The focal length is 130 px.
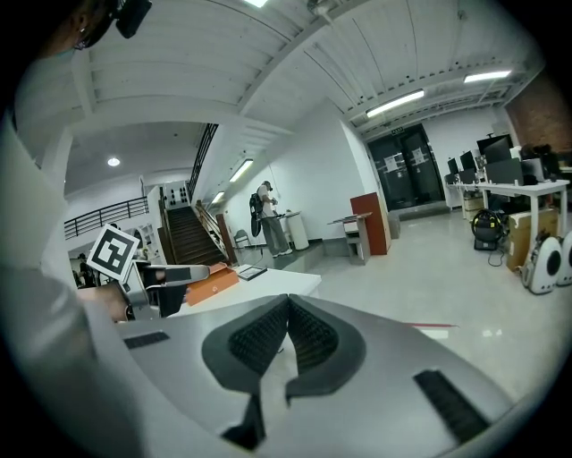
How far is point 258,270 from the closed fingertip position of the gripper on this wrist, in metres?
0.586

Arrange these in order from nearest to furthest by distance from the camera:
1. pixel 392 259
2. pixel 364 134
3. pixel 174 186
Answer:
1. pixel 392 259
2. pixel 364 134
3. pixel 174 186

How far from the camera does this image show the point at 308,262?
2.378 meters

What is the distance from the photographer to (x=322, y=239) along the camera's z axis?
2809 mm

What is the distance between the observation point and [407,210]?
3.267 metres

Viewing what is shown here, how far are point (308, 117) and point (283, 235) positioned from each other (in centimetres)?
247.4

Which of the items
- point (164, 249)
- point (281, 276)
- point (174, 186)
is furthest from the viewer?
point (174, 186)

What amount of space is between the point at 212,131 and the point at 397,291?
15.155ft

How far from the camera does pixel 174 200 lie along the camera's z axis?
6.632m

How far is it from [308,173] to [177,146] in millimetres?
6708

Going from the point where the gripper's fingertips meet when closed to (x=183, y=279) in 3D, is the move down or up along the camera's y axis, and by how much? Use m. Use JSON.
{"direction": "down", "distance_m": 0.026}

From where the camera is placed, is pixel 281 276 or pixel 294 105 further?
pixel 294 105

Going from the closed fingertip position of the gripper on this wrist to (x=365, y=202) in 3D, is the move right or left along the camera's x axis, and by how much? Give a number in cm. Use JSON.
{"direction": "right", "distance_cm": 121.6}

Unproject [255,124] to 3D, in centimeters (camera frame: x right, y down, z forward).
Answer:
(-58.5, -177.3, 193.2)

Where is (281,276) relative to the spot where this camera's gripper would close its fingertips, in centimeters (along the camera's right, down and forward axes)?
(-2.8, 14.6, 43.3)

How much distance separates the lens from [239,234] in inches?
183.13

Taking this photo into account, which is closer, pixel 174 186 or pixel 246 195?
pixel 246 195

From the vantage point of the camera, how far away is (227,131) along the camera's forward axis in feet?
6.495

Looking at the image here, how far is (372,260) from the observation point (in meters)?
1.889

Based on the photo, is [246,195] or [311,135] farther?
[246,195]

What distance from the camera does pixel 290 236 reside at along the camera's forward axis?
3.203 metres

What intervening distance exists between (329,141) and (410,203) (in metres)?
3.306

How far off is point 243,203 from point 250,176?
1063 millimetres

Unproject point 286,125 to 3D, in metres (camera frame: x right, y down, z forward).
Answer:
(-0.065, -2.193, 2.463)

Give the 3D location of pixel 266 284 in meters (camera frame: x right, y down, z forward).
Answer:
(-0.089, 0.216, 0.502)

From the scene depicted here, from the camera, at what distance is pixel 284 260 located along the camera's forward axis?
2.390 metres

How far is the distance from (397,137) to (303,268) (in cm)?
466.8
